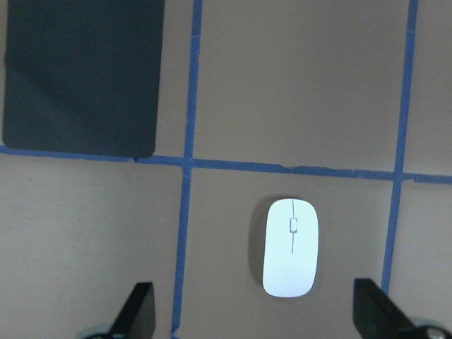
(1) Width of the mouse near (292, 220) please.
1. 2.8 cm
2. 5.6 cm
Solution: 2. 5.6 cm
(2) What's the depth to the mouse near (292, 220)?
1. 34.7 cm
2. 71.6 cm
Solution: 1. 34.7 cm
